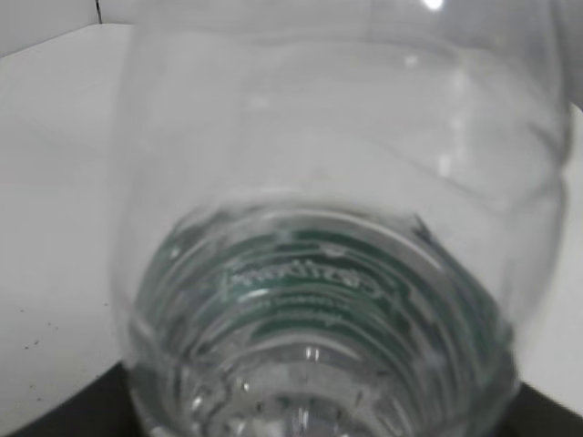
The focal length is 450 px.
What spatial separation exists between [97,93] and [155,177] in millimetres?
173

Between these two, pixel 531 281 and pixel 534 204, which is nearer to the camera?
pixel 531 281

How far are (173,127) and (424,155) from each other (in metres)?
0.187

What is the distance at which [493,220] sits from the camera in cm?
25.8

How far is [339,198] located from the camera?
0.888ft

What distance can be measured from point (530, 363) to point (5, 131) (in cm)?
35.8

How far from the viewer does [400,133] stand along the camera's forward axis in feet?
1.144

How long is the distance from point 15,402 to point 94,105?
0.919ft

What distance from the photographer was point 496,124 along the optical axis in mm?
369

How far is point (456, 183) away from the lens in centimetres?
29.2

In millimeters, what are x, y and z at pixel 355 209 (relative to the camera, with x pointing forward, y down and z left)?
(259, 4, -37)

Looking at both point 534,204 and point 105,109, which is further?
point 105,109

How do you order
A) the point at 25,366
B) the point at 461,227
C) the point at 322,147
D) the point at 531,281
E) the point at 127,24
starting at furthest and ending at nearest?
the point at 127,24
the point at 322,147
the point at 461,227
the point at 531,281
the point at 25,366

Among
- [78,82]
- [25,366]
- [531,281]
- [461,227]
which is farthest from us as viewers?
[78,82]

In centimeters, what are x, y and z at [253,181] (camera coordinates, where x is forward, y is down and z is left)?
(28.3, -1.4, 2.4)

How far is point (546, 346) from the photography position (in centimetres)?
18.2

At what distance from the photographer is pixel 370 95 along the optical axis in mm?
400

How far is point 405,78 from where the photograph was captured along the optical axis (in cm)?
42.7

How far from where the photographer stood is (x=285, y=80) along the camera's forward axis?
408mm

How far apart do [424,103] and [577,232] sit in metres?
0.183

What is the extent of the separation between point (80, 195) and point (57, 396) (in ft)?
0.447

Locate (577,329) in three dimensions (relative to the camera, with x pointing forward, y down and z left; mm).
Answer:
(190, 53, -120)

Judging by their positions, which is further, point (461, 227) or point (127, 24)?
point (127, 24)
